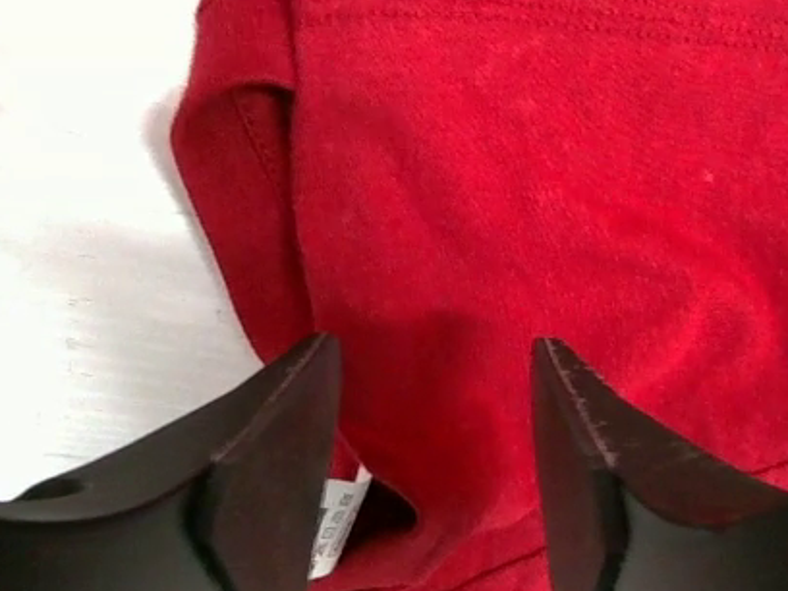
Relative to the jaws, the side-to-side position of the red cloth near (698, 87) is 0.06 m to the right.
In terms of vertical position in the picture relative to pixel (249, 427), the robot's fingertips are further up.
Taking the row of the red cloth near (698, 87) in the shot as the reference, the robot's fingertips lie below it.
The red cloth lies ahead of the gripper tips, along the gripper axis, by 0.07 m.
